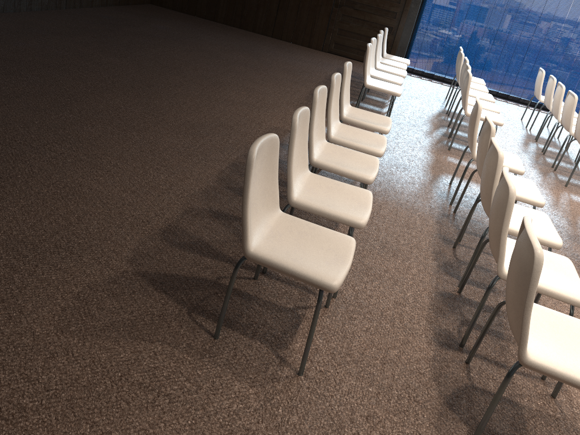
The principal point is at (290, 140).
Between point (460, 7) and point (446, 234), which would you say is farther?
point (460, 7)

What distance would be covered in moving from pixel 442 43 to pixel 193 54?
16.1ft

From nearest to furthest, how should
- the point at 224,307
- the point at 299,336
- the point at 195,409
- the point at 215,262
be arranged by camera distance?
the point at 195,409 → the point at 224,307 → the point at 299,336 → the point at 215,262

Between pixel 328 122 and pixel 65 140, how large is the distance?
1987mm

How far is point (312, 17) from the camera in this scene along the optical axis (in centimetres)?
976

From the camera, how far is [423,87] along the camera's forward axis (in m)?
8.83

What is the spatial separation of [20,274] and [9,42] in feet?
14.2

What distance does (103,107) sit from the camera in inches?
179

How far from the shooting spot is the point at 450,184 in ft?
15.5

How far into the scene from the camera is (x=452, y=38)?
30.9 feet

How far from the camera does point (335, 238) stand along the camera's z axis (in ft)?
7.82

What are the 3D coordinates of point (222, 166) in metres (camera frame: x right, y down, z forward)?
(-0.54, 0.20, 3.96)

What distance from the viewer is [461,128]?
6742 mm

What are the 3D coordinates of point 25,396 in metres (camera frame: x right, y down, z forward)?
(-0.96, 0.92, 1.80)

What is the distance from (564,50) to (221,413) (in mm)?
9196

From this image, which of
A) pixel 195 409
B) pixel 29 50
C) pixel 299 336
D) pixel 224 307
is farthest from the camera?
pixel 29 50

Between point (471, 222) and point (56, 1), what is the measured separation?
712 centimetres

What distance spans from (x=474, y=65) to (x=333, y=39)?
273 centimetres

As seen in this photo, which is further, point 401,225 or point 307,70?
point 307,70

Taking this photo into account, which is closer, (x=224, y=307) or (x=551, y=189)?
(x=224, y=307)

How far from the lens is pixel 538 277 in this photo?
181 centimetres

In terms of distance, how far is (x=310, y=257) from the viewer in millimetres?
2211

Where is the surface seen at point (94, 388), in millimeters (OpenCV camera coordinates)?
(-743, 942, 1885)
